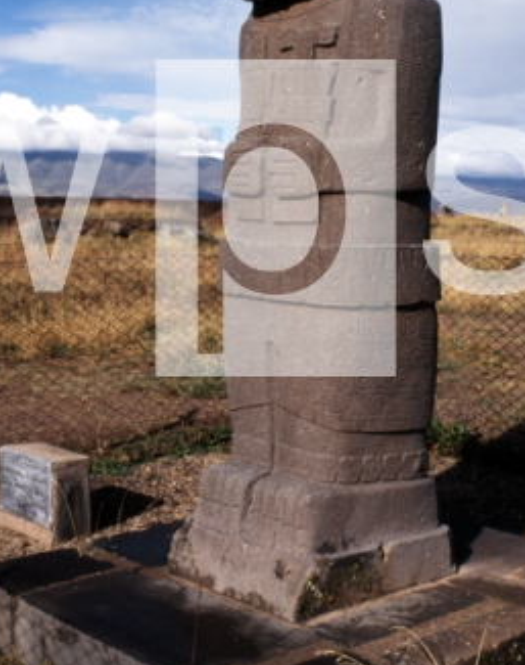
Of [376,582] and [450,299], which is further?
[450,299]

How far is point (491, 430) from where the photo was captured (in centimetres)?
823

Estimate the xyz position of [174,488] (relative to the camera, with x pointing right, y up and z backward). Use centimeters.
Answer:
(-56, -98, -688)

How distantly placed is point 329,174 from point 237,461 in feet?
4.27

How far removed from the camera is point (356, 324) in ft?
13.6

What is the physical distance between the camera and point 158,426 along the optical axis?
8.28 m

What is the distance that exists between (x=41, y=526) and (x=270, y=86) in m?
2.87

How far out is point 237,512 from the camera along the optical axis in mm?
4363

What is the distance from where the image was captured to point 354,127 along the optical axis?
4.06m

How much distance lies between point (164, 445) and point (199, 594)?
11.9 ft

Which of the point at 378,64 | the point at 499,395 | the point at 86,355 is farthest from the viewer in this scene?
the point at 86,355

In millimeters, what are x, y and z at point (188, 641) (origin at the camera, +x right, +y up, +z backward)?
(-257, -1082, -3877)

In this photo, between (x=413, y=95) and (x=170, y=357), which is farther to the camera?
(x=170, y=357)

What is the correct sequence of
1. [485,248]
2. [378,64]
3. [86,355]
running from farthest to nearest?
[485,248] → [86,355] → [378,64]

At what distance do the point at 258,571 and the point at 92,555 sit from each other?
1013 mm

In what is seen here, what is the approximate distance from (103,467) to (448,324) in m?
7.53

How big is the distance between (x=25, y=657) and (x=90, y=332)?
7492 millimetres

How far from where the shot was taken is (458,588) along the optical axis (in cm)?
440

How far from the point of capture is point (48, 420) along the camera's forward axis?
334 inches

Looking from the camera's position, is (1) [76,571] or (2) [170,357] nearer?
(1) [76,571]

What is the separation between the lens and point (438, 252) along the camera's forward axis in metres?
4.42

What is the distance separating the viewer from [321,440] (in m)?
4.25

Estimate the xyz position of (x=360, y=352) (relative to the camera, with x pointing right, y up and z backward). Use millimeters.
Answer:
(385, -77, -4142)
